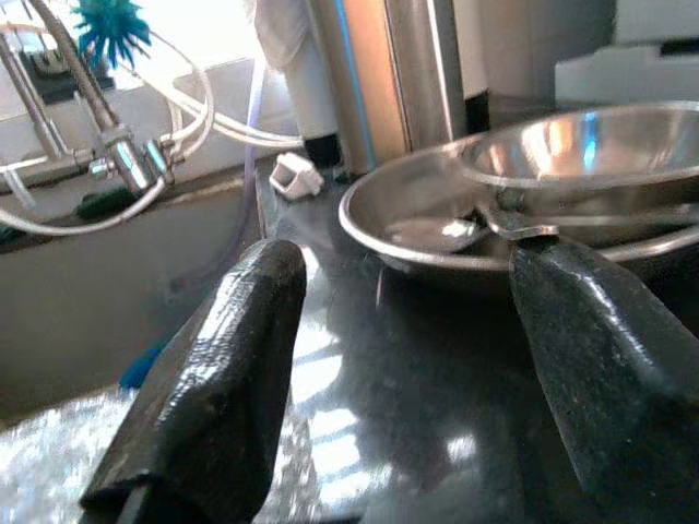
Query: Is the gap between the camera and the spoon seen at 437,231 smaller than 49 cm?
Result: yes
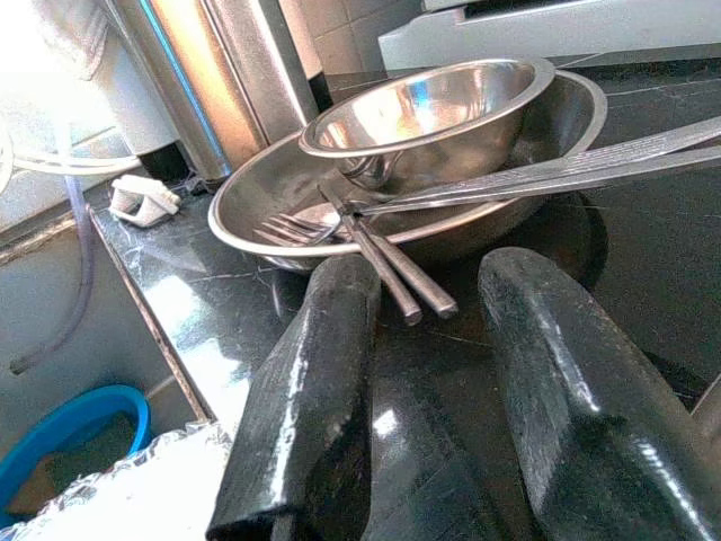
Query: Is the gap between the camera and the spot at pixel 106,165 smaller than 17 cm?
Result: no
